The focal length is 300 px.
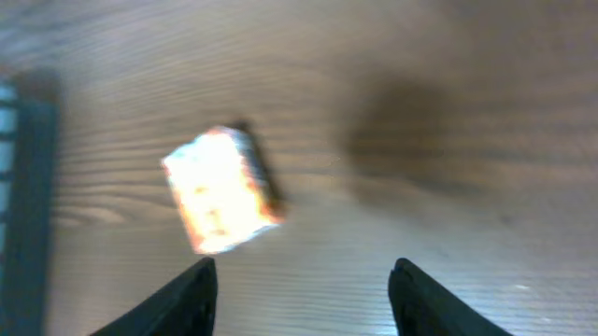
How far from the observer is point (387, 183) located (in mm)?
193

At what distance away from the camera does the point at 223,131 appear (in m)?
0.199

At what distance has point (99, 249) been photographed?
0.279 m

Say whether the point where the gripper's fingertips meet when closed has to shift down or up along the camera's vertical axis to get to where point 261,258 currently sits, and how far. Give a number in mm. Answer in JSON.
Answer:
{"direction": "down", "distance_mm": 31}

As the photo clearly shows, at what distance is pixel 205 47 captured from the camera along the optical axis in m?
0.258

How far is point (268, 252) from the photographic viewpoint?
0.218 meters

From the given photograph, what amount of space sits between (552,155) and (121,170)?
32.5 cm

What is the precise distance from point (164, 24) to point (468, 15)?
250 mm

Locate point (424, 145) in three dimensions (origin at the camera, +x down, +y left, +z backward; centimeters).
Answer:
(-1.4, -7.5, -18.7)

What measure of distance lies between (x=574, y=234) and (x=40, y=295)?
1.406 feet

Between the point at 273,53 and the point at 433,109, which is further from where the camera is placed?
the point at 273,53

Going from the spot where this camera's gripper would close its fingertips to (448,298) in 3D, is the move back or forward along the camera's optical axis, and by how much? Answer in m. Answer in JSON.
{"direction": "back", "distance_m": 0.027}

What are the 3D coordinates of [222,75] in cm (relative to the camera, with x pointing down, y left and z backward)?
(-7.6, 6.5, -24.8)

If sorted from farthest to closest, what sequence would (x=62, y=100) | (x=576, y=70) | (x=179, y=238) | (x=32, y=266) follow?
(x=62, y=100), (x=32, y=266), (x=179, y=238), (x=576, y=70)

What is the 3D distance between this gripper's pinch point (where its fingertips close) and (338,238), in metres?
0.109

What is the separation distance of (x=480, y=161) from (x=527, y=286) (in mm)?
71

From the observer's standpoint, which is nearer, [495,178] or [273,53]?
[495,178]

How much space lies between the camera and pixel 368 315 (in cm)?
18.9

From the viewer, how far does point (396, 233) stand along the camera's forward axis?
0.615ft

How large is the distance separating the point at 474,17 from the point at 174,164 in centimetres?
21.7

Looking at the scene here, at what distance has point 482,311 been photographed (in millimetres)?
167

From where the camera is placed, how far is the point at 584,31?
0.164m

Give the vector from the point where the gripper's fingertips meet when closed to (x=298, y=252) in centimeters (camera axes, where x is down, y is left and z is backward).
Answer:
(2.4, 0.2, -11.4)

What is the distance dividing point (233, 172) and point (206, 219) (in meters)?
0.038

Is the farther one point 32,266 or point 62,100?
point 62,100

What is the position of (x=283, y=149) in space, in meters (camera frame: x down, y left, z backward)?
(-0.014, 0.014, -0.222)

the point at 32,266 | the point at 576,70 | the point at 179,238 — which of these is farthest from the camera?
the point at 32,266
